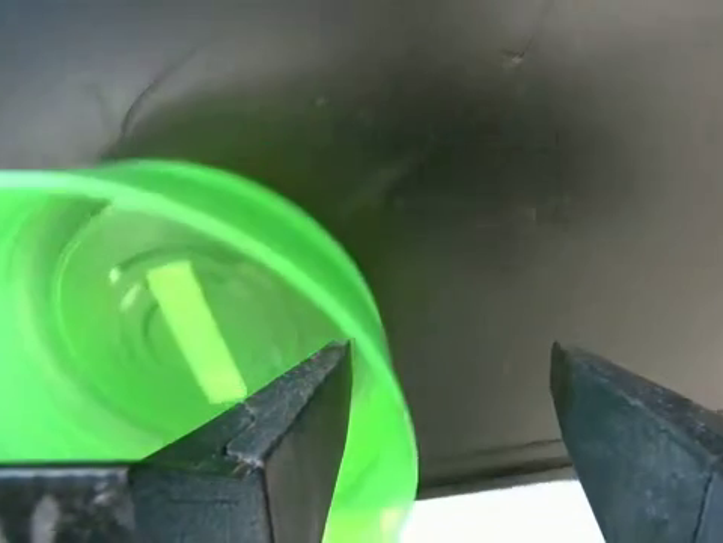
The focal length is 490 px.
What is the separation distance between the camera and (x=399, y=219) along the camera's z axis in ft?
0.394

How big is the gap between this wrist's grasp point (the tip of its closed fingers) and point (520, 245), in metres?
0.034

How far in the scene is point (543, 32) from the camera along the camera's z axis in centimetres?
9.6

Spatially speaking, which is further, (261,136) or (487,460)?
(487,460)

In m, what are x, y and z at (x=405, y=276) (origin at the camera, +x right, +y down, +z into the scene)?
(0.012, 0.001, 0.127)

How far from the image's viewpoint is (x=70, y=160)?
0.124 metres

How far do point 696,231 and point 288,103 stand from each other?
4.03 inches

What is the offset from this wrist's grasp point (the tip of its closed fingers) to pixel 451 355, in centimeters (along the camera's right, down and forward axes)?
(0.5, 0.4, 3.0)

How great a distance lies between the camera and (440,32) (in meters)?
0.100

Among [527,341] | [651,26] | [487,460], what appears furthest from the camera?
[487,460]

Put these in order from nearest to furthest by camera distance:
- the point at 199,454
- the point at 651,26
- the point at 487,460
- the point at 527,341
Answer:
the point at 199,454 → the point at 651,26 → the point at 527,341 → the point at 487,460

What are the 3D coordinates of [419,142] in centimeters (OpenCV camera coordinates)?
(1.3, -2.9, 11.1)

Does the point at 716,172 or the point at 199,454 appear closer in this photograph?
the point at 199,454

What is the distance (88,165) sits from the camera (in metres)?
0.123

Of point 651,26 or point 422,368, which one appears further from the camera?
point 422,368

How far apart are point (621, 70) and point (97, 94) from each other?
0.115 meters

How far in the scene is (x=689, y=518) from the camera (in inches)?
2.29

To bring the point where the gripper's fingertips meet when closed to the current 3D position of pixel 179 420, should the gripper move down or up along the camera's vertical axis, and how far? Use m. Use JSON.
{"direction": "down", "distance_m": 0.022}

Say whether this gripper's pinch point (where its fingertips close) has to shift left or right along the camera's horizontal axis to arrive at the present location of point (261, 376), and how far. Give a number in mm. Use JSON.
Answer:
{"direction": "left", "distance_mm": 49}

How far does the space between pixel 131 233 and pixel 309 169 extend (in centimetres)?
4.8

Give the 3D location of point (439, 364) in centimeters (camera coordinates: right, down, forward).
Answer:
(2.3, 2.7, 14.0)

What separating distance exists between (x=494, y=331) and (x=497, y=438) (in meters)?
0.043

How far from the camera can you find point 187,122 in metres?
0.116

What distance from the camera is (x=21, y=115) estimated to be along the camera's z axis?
120 mm

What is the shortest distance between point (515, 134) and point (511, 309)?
0.046m

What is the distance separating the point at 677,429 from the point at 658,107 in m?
0.072

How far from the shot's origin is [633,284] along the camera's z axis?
0.394ft
